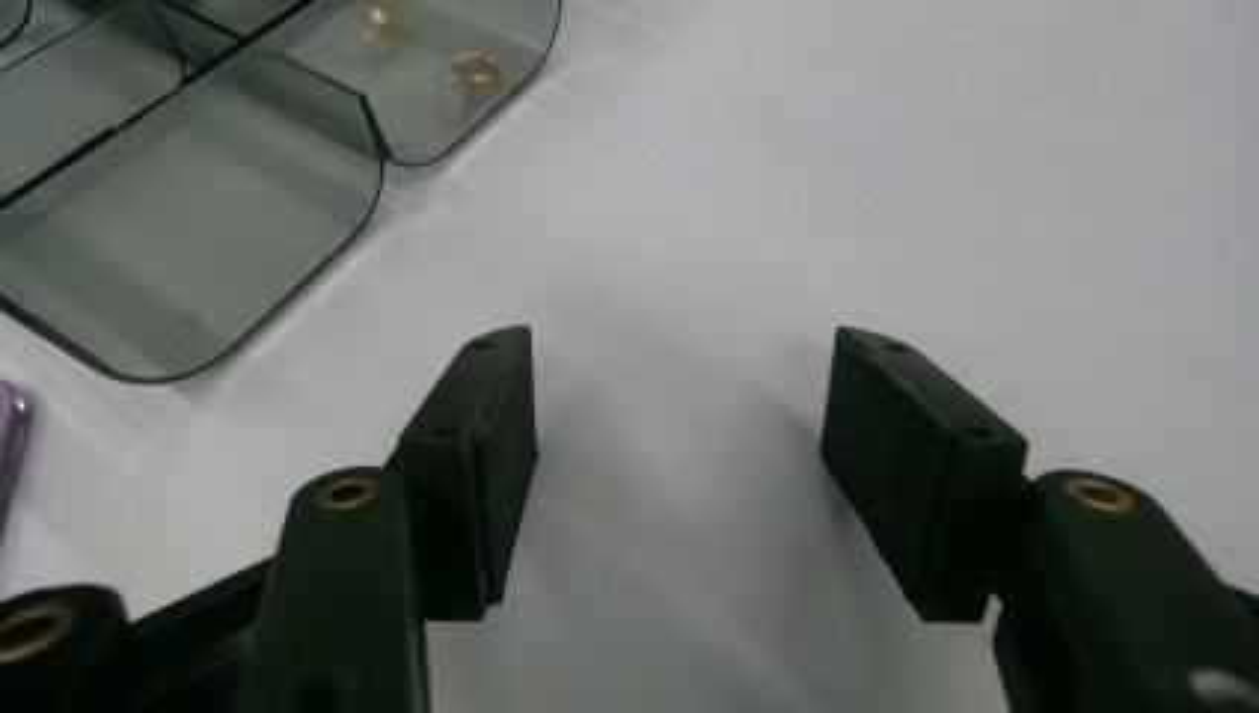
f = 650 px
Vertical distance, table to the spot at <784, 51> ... 0 inches.
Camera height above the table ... 4 inches.
